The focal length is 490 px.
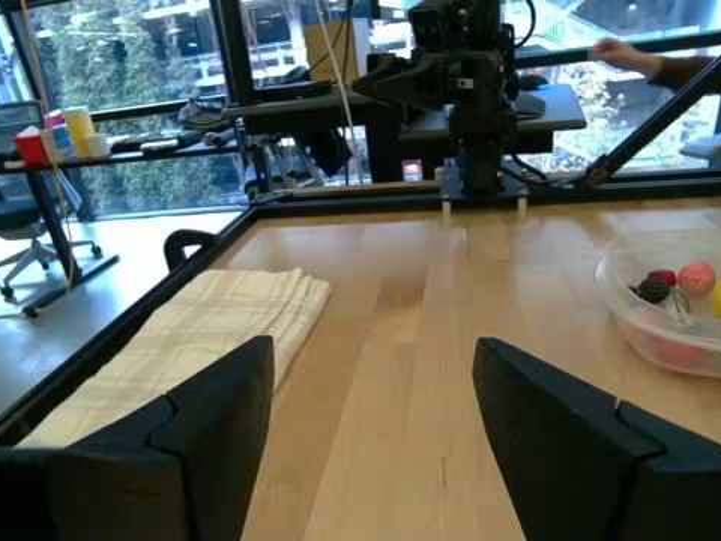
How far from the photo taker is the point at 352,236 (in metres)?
0.669

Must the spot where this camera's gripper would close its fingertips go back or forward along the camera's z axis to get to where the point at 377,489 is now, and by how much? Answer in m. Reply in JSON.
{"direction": "forward", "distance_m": 0.166}

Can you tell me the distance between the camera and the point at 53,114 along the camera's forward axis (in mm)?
2272

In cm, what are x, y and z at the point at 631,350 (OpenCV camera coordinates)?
(21.0, 6.3, 38.8)

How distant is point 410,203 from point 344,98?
462mm

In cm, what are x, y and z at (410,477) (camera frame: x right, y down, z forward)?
(2.9, 12.0, 28.2)

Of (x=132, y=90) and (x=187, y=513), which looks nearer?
(x=187, y=513)

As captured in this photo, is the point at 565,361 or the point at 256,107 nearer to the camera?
the point at 565,361

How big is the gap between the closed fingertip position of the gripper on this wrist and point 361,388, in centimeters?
26.0

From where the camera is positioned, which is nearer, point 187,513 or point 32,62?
point 187,513

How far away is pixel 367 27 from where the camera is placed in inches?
50.71

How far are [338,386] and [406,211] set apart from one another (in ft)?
1.425

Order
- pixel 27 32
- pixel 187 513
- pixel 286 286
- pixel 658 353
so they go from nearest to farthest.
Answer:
pixel 187 513 → pixel 658 353 → pixel 286 286 → pixel 27 32

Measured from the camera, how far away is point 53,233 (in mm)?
2722

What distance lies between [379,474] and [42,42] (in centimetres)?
385.5

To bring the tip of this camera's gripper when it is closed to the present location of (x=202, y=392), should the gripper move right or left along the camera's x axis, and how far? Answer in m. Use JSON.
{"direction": "left", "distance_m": 0.029}

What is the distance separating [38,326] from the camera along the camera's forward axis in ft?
7.933

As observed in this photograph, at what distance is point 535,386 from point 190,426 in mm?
54

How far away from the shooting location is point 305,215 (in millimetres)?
791

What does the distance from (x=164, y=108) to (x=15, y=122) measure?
901 millimetres

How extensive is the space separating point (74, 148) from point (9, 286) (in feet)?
3.733

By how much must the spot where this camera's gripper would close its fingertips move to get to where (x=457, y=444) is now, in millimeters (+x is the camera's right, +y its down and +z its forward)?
(56, 87, 193)

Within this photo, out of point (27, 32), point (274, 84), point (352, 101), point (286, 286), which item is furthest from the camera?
point (27, 32)

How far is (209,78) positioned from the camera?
10.223 ft

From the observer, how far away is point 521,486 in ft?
0.283

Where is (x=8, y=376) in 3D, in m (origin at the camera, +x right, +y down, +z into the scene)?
(-1.546, 0.465, 2.023)

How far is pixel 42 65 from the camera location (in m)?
3.127
